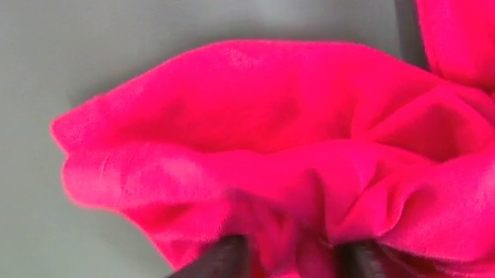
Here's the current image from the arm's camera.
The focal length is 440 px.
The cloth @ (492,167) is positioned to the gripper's right.
